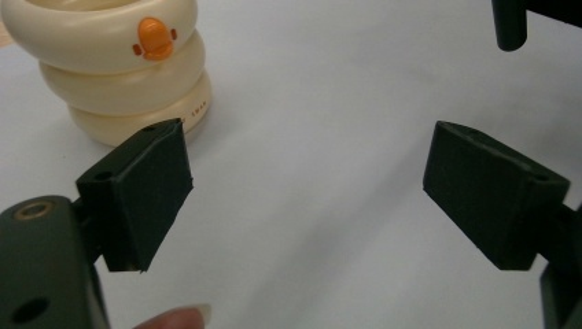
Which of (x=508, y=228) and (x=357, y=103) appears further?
(x=357, y=103)

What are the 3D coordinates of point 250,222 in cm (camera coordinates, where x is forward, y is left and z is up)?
(19.2, 2.6, -3.7)

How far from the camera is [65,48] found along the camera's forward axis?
0.502 feet

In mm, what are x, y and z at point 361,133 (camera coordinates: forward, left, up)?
(247, -58, 26)

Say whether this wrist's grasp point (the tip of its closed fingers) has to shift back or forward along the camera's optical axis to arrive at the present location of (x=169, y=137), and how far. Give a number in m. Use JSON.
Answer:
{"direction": "back", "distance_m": 0.021}

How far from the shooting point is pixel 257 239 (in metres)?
0.186

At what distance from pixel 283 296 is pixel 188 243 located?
0.065m

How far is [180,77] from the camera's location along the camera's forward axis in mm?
196

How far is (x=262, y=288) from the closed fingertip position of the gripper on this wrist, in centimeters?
9.9

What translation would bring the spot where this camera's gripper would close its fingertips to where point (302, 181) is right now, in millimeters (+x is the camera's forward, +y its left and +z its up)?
(107, -4, -17)

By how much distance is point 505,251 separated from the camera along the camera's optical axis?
2.89 inches

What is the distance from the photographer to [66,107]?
0.241 meters

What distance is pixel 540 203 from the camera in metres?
0.068

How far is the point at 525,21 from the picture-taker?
7.64 inches

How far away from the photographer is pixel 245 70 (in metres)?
0.286

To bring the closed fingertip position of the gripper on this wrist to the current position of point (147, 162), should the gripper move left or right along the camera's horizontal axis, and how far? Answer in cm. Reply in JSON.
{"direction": "left", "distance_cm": 4.1}

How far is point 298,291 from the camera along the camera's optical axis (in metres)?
0.169

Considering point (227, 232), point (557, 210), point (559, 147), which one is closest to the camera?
point (557, 210)

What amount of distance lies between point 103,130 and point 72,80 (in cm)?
3.9

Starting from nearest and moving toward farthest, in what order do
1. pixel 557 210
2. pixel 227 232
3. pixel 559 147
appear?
pixel 557 210, pixel 227 232, pixel 559 147

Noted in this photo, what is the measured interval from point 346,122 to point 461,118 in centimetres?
10.7

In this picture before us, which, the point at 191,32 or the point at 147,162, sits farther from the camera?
the point at 191,32

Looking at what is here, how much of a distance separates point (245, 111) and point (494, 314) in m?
0.219

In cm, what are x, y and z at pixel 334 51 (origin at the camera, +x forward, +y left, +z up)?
(31.6, -4.6, 12.1)

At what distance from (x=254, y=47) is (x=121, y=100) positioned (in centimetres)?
16.7

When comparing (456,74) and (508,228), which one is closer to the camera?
(508,228)
